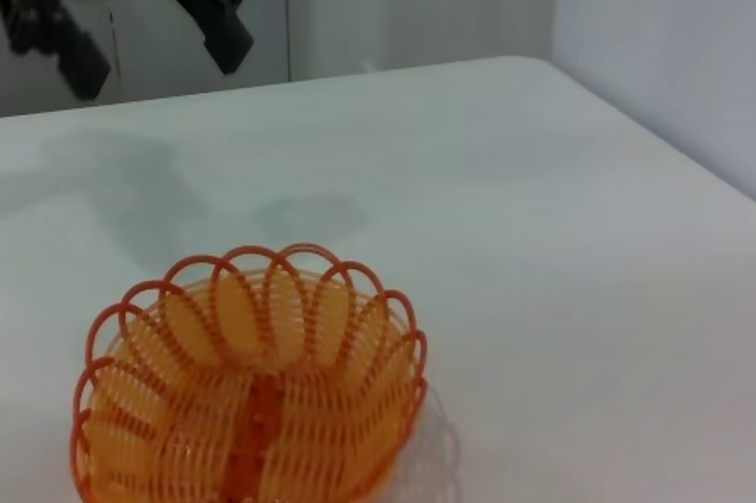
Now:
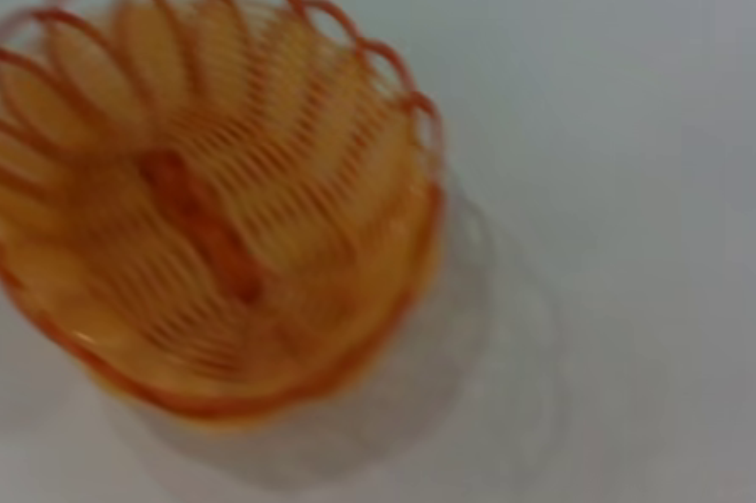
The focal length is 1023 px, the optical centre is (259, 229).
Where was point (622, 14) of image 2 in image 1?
[751, 453]
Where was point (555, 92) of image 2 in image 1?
out of view
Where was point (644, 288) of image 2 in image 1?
out of view
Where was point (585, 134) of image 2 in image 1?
out of view
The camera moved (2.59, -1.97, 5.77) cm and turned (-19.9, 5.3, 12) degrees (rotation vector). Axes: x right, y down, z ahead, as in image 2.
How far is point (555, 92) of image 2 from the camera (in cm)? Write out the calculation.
Match in image 1: out of view, so can't triangulate
Depth by eye ≈ 38.6 cm
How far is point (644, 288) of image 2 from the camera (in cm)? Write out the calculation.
Match in image 1: out of view, so can't triangulate
Depth by eye ≈ 32.3 cm
